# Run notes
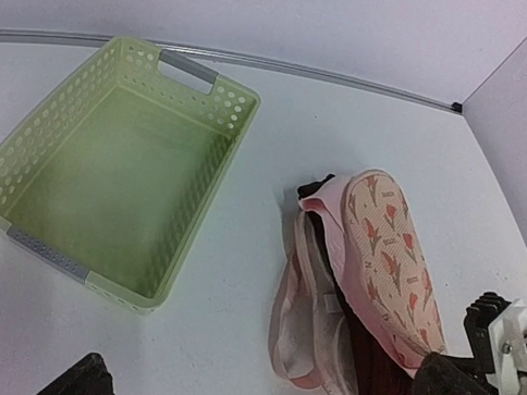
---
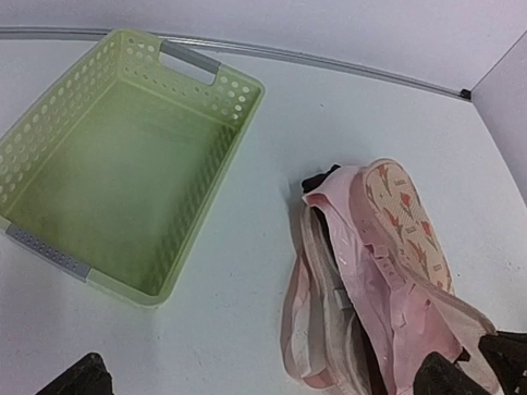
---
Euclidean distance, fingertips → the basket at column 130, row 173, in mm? 355 millimetres
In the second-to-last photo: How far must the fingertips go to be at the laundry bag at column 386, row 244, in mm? 347 millimetres
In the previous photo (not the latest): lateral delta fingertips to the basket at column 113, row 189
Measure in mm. left 174 millimetres
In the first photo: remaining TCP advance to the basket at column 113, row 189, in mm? 298 millimetres
